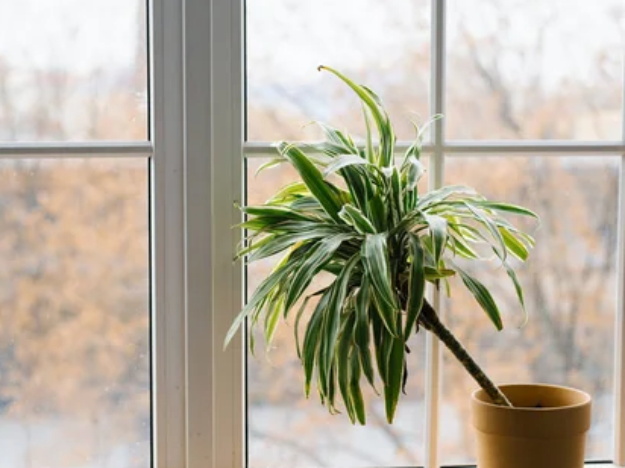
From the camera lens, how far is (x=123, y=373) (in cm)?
227

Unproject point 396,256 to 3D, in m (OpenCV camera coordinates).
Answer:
(0.16, 0.04, 1.98)

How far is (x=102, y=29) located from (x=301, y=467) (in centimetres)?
103

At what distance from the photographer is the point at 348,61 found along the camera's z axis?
7.45 ft

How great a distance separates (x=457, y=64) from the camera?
2.29m

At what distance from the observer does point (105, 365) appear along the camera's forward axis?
227 centimetres

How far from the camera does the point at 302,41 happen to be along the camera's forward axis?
7.39 ft

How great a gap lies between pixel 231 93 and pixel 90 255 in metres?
0.45

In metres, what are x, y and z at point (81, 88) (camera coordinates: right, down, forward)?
(-0.48, -0.30, 2.22)

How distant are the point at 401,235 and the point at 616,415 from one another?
0.76m

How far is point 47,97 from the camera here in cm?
221

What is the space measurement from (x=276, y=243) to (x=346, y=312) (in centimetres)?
18

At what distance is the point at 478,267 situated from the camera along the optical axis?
2315 millimetres

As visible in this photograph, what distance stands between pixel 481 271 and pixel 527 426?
1.34ft

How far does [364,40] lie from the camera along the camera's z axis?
2.27 meters

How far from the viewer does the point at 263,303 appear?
6.55ft

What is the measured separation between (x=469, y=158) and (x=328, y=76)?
35 centimetres

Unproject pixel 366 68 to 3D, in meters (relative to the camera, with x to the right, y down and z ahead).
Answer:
(0.11, -0.35, 2.28)
